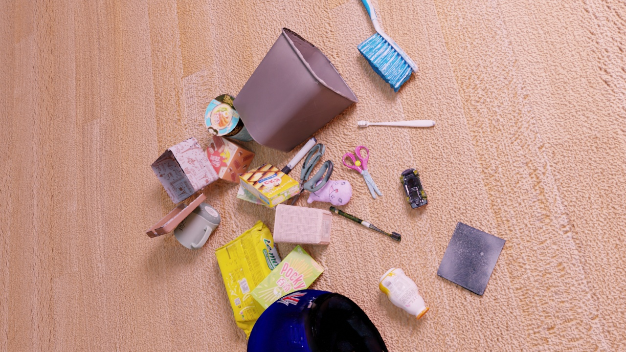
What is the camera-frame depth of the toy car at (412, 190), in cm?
96.0
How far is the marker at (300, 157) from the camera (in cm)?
112.0
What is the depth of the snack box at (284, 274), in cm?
102.2
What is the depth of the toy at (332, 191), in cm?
104.8
